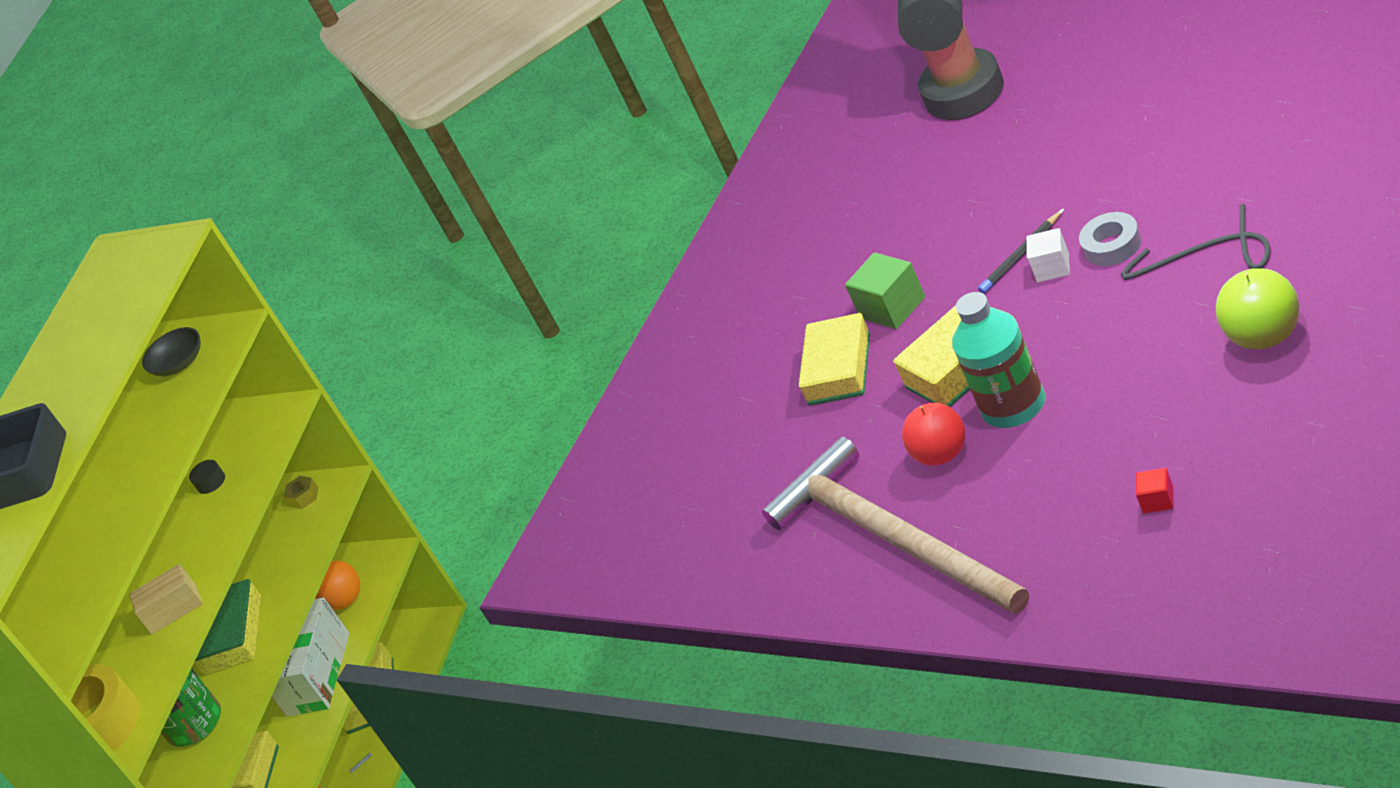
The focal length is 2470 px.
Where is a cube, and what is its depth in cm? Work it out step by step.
Pixel: (885, 290)
Opposite edges: (863, 315), (910, 262)
Apparent size = √((910 - 863)² + (315 - 262)²) = 71 px
True size ≈ 7.5 cm
Distance = focal length × true size / apparent size = 2470 × 7.5 / 71 = 260.9 cm
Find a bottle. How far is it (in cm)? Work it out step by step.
Pixel: (996, 363)
Opposite edges: (963, 372), (1025, 346)
Apparent size = √((1025 - 963)² + (372 - 346)²) = 67 px
True size ≈ 6.4 cm
Distance = focal length × true size / apparent size = 2470 × 6.4 / 67 = 235.9 cm
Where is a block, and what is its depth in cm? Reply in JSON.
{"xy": [1154, 490], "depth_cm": 222.0}
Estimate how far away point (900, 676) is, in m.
3.08
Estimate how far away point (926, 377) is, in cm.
242.4
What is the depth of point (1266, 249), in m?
2.42
